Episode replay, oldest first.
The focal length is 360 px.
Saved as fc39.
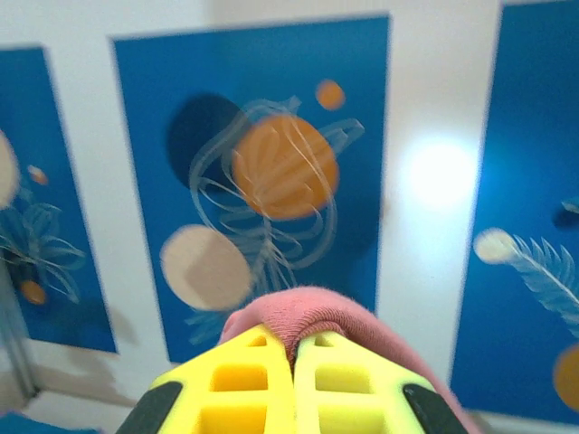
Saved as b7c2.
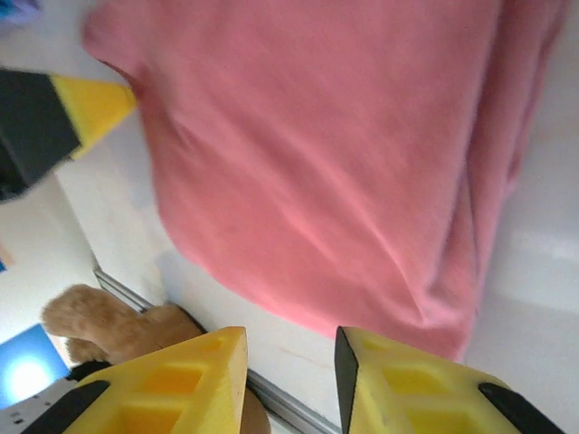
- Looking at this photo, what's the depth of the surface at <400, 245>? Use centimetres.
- ~14.3 centimeters
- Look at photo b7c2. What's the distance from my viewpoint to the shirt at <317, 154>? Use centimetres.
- ~15.3 centimeters
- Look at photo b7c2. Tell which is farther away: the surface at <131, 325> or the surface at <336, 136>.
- the surface at <131, 325>
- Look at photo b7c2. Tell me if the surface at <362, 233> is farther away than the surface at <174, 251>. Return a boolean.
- false
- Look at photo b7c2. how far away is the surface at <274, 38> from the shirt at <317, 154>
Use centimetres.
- ~4.9 centimeters
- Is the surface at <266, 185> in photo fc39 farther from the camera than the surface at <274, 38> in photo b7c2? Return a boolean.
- true
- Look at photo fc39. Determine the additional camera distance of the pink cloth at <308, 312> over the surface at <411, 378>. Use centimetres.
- ~2.1 centimeters
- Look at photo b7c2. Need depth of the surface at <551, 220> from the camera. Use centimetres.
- ~13.2 centimeters
